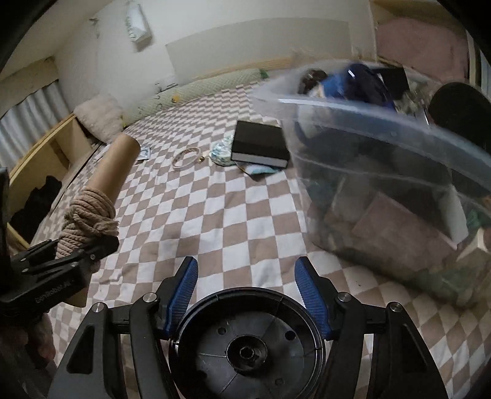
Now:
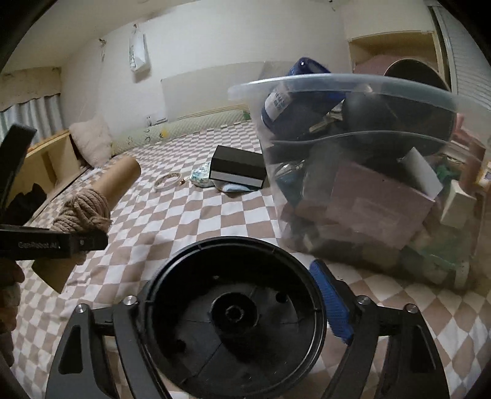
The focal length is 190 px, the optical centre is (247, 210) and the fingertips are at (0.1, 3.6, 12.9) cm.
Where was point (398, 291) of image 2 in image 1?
[406, 302]
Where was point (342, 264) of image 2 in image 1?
[362, 269]
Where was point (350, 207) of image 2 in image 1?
[377, 232]
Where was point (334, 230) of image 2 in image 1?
[359, 243]
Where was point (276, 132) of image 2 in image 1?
[308, 145]
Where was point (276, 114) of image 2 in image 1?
[312, 134]
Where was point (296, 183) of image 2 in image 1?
[325, 191]
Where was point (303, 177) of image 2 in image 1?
[333, 193]
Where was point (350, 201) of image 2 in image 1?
[378, 228]
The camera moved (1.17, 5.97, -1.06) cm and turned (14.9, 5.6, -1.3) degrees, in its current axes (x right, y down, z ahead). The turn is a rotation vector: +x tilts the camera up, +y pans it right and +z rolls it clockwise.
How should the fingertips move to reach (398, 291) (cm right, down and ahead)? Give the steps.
Same point in image 1: (406, 302)
Lens distortion: too large to triangulate
Depth by eye ~ 12.9 cm
Right of the camera ~ 14.8 cm
Down from the camera ~ 8.0 cm
From the fingertips = (right, down, depth) - fingertips = (14.8, 8.0, 12.9) - (0.1, 3.6, 12.9) = (14.7, 4.4, 0.0) cm
Between the fingers? no
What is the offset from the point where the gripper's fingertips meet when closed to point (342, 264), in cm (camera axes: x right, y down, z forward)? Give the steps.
Same point in image 1: (362, 269)
Lens distortion: too large to triangulate
Depth by eye ~ 17.9 cm
Right of the camera ~ 10.2 cm
Down from the camera ~ 5.8 cm
From the fingertips = (right, down, depth) - fingertips = (10.2, 5.8, 17.9) - (0.1, 3.6, 12.9) = (10.1, 2.2, 5.0) cm
Between the fingers? no
